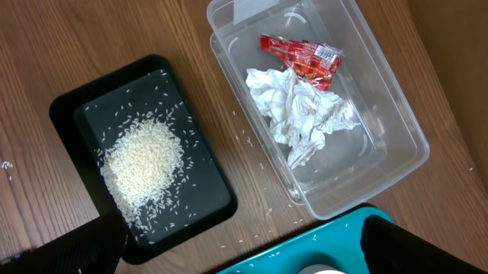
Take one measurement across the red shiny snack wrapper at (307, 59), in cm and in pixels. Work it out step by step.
Actual size ≈ 13.1 cm
Endpoints: (260, 36), (335, 72)
Size in pixels = √((335 − 260)² + (72 − 36)²) = 83 px
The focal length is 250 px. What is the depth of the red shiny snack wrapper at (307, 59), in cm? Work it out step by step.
Distance from the camera = focal length × actual size ÷ size in pixels = 250 × 13.1 ÷ 83 = 39.5 cm
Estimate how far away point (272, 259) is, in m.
0.41
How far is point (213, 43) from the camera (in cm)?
40.9
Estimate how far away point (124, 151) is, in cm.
39.0
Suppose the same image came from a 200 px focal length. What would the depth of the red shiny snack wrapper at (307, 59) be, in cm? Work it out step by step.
Distance from the camera = focal length × actual size ÷ size in pixels = 200 × 13.1 ÷ 83 = 31.6 cm
